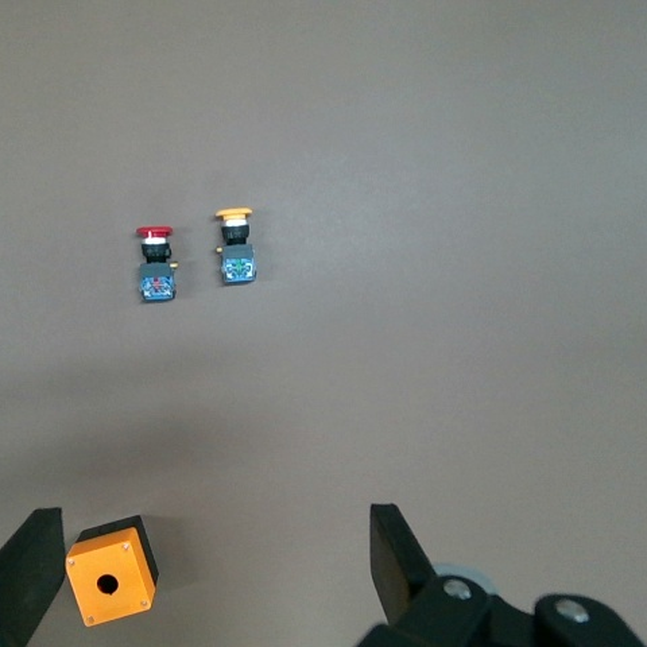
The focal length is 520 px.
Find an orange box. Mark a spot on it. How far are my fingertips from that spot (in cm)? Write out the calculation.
Where the fingertips would meet: pixel (216, 515), depth: about 16.4 cm
Orange box: pixel (111, 570), depth: about 53.1 cm
Forward = object depth - fingertip depth = 53.1 - 16.4 = 36.7 cm
Right of the fingertips: about -13.2 cm
Down from the fingertips: about 19.1 cm
Distance = sqrt(forward^2 + right^2 + down^2) = sqrt(36.7^2 + (-13.2)^2 + 19.1^2) = 43.4 cm
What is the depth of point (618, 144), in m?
0.573
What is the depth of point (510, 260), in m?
0.581
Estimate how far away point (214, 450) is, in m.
0.589
